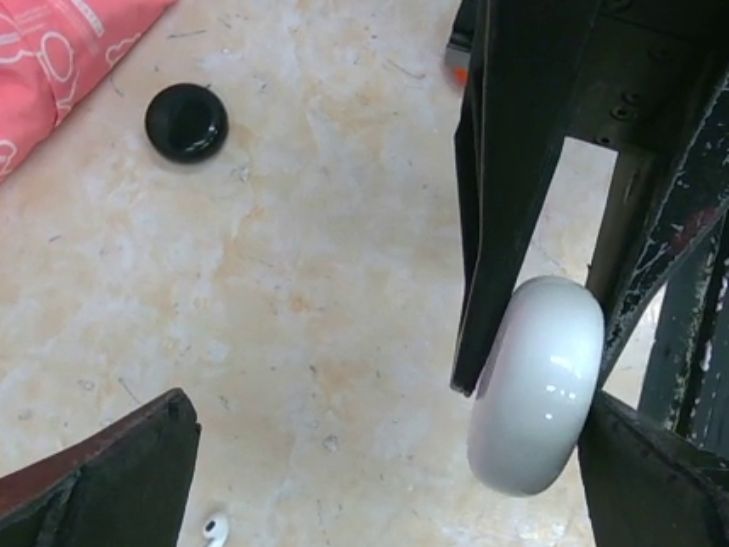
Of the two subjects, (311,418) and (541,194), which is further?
(311,418)

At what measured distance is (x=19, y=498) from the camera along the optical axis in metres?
0.086

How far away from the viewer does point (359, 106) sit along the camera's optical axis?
16.63 inches

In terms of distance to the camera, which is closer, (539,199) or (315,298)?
(539,199)

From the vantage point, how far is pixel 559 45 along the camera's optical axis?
0.120 meters

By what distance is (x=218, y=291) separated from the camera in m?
0.395

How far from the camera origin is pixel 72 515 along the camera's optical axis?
0.089 metres

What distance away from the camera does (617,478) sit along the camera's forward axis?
0.117m

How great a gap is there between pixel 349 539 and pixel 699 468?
0.296m

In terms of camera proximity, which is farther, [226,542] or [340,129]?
[340,129]

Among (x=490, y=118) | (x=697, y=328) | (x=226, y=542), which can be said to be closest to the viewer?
(x=490, y=118)

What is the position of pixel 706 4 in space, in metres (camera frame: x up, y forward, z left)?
(0.051, 0.128, -0.065)

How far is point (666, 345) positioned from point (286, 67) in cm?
28.9

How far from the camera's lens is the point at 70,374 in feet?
1.260

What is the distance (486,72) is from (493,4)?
1.2 cm

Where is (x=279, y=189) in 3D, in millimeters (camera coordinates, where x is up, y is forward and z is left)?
(50, 410, 51)

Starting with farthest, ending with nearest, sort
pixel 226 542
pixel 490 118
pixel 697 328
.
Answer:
pixel 697 328 > pixel 226 542 > pixel 490 118

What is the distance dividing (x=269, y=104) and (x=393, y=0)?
106mm

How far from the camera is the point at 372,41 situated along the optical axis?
0.433m

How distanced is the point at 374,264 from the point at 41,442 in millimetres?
217

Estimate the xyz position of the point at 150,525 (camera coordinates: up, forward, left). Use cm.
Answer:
(-4.6, 11.8, 3.9)

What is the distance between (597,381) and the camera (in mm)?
141

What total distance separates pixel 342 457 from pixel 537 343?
256 mm
